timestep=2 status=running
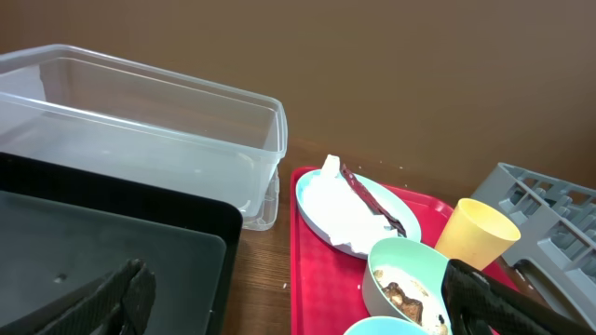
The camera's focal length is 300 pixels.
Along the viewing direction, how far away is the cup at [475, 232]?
Approx. 351 millimetres
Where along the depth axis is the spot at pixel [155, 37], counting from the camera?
Approx. 523 millimetres
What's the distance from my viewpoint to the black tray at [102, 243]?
Approx. 279 millimetres
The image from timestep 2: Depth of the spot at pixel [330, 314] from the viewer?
Approx. 287 millimetres
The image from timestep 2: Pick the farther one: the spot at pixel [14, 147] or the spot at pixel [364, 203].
The spot at pixel [364, 203]
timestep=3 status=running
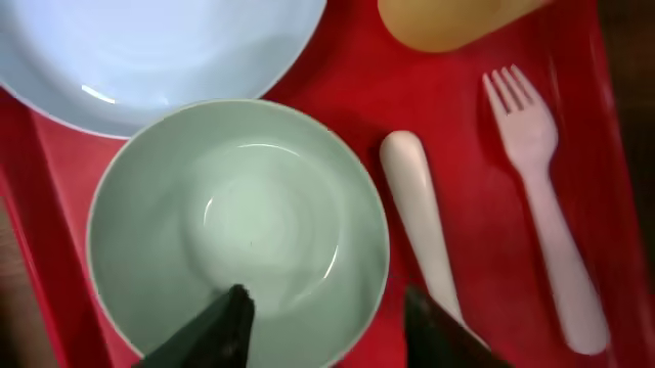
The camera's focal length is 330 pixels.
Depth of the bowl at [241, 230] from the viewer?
Approx. 176 millimetres
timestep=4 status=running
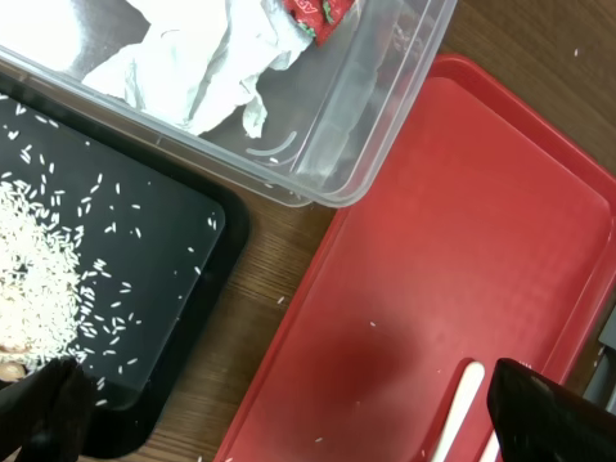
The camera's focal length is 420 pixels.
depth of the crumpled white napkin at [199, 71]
Approx. 245 millimetres
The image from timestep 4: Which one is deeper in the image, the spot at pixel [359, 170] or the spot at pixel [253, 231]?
The spot at pixel [253, 231]
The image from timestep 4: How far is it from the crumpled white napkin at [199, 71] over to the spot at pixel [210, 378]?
Approx. 215 millimetres
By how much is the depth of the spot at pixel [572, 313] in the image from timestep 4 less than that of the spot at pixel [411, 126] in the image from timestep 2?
203 millimetres
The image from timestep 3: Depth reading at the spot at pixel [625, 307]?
Approx. 169 millimetres
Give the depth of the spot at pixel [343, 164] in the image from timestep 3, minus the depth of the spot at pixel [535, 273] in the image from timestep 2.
-282 millimetres
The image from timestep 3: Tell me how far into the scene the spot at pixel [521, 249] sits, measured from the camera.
Approx. 176 millimetres
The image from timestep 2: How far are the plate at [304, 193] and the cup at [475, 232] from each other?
Approx. 216 millimetres
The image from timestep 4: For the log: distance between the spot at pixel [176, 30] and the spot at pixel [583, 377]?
Approx. 502 millimetres
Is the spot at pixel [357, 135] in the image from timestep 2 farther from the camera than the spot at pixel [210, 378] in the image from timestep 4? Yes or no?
Yes
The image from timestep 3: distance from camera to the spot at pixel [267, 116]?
Approx. 137 millimetres
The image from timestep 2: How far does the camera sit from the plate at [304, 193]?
Approx. 425 millimetres
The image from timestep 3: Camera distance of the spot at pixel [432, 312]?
Approx. 75 millimetres
